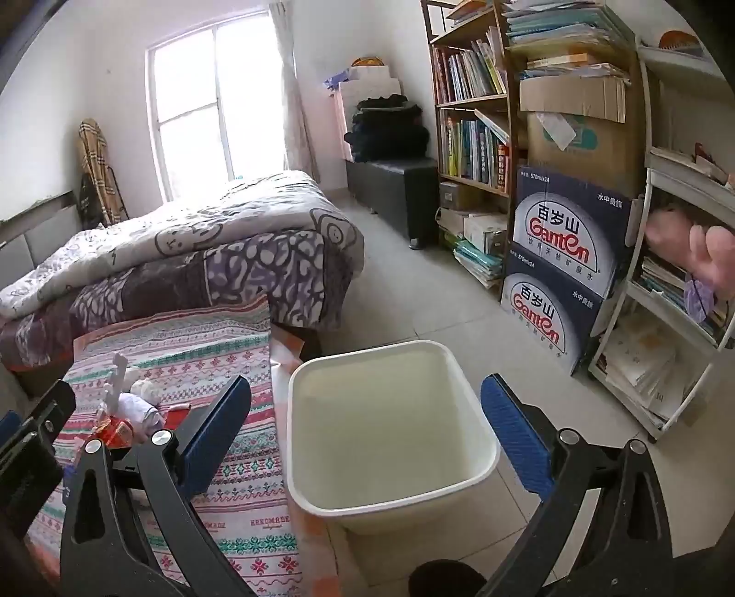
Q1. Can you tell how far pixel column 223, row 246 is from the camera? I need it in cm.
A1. Approximately 59.3 centimeters.

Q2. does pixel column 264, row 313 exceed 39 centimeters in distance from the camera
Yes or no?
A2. Yes.

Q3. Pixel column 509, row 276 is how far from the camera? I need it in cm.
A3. Approximately 80.8 centimeters.

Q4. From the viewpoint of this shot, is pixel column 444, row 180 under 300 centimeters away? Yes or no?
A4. Yes.

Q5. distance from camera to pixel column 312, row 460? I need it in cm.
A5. Approximately 33.0 centimeters.

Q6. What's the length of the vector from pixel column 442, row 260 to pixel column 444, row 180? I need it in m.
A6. Approximately 0.356 meters.

